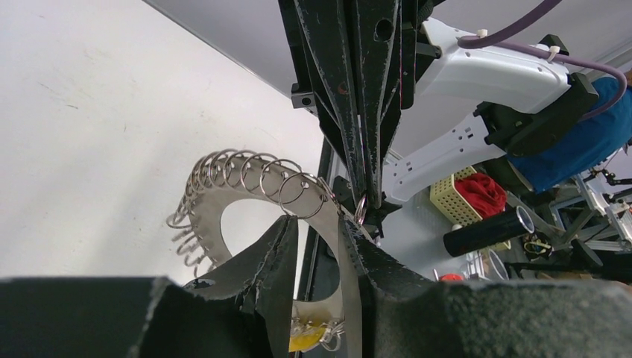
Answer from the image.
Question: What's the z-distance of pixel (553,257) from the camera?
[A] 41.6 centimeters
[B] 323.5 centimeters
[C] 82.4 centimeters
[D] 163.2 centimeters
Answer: [B] 323.5 centimeters

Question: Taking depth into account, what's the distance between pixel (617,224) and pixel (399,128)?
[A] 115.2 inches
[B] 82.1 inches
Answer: [A] 115.2 inches

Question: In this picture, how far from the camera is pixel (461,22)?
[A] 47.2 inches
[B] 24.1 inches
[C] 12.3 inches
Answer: [B] 24.1 inches

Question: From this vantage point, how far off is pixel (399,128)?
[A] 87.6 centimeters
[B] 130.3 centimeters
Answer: [A] 87.6 centimeters

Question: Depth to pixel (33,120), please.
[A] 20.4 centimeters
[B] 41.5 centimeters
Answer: [B] 41.5 centimeters

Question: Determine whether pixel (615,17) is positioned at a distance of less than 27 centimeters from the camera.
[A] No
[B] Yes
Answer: [A] No

